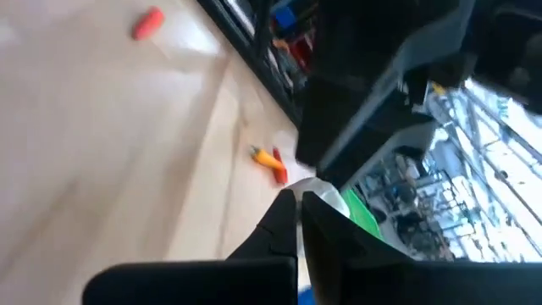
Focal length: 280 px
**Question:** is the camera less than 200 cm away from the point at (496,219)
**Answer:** no

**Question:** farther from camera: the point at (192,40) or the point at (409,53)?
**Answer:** the point at (192,40)

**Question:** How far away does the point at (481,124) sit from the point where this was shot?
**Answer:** approximately 334.1 cm

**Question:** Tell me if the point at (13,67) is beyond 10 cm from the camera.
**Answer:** yes

